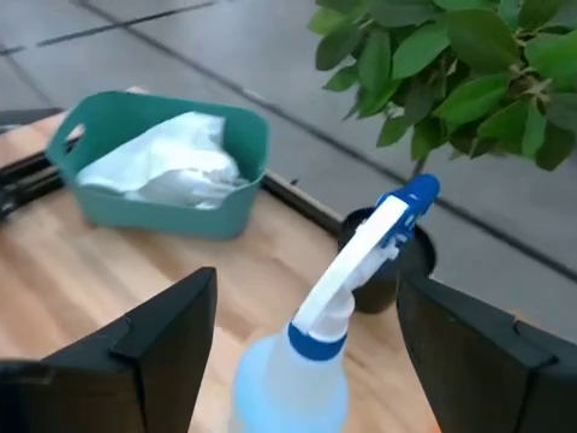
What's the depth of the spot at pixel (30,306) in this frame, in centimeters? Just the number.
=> 44.7
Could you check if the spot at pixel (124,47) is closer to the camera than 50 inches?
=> No.
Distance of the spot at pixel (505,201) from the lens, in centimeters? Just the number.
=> 220.9
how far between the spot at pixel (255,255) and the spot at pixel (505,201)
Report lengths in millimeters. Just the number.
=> 2073
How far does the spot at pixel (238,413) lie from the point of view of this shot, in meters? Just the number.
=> 0.272
